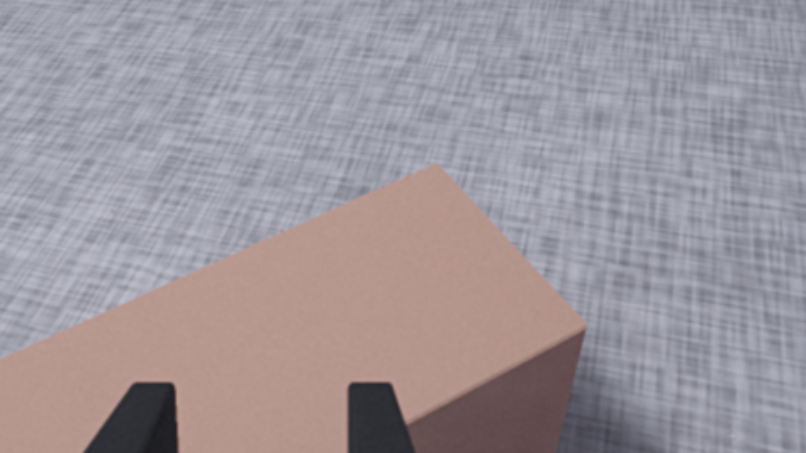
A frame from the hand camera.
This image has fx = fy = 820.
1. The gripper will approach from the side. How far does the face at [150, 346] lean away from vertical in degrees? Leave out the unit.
90
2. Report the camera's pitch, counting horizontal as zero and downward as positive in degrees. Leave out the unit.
49
